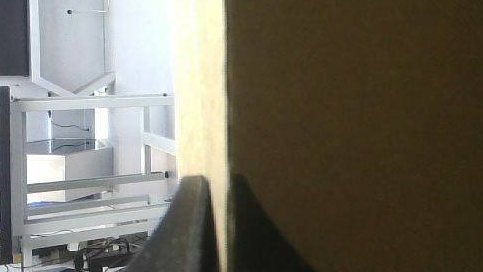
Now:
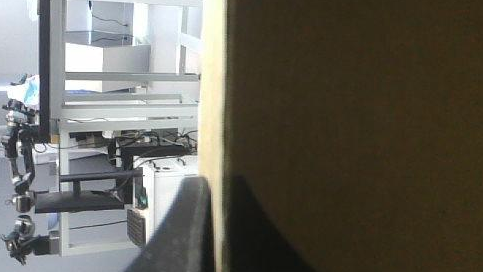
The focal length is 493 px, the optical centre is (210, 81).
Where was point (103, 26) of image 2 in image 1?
[64, 133]
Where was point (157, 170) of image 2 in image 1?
out of view
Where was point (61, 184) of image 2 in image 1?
out of view
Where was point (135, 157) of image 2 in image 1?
[104, 268]
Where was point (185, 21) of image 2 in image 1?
[147, 120]
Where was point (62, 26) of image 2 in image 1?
[22, 138]
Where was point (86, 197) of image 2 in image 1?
out of view
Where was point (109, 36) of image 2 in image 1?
[70, 142]
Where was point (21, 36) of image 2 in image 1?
out of view
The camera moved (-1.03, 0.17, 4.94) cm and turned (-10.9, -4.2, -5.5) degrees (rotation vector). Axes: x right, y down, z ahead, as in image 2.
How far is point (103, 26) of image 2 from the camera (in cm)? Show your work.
In image 1: (64, 133)
Lens distortion: small
With the camera's turn undone = (64, 133) rotated by (10.9, 4.2, 5.5) degrees = (103, 27)
Parallax in y = 27 - 26 = 1 px, too small to triangulate
Depth ~ 506.6 cm
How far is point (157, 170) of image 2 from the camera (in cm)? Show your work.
In image 1: out of view, so can't triangulate
Depth ~ 219.4 cm
